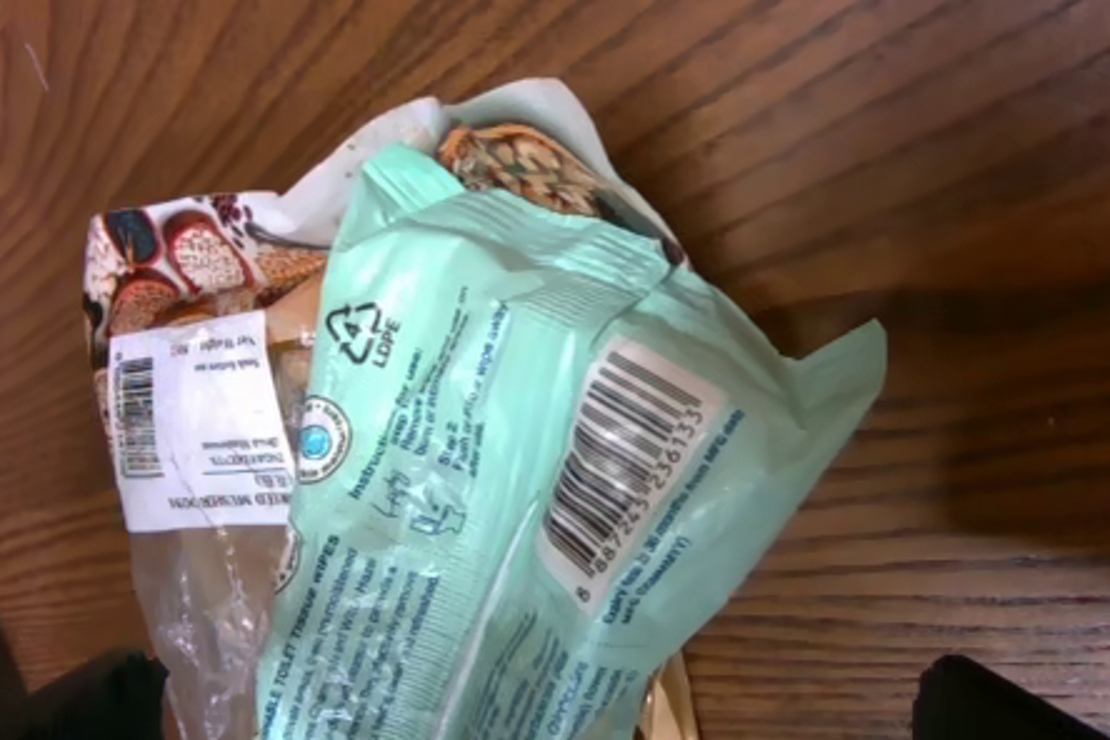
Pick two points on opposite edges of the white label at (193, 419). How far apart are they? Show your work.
Real span ≈ 3.8 cm
Endpoints: (177, 329), (214, 528)
Span in pixels = sqrt((214 - 177)^2 + (528 - 329)^2) = 202 px
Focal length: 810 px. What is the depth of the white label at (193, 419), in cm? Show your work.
Depth = focal length * real span / span in pixels = 810 * 3.8 / 202 = 15.2 cm
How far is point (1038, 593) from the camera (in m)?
0.111
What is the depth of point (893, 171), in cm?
10.7
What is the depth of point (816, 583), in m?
0.128
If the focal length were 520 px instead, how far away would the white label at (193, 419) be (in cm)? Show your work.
Depth = focal length * real span / span in pixels = 520 * 3.8 / 202 = 9.8 cm
